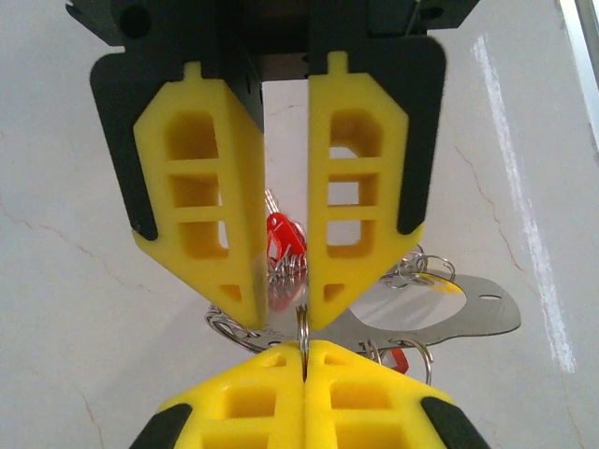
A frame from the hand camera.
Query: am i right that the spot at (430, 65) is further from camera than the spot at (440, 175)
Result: no
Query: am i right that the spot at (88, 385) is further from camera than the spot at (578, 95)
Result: yes
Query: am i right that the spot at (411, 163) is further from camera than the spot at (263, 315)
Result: no
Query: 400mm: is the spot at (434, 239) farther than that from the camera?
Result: no
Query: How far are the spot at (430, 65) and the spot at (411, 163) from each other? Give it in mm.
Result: approximately 19mm
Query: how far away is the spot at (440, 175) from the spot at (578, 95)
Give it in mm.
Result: approximately 103mm
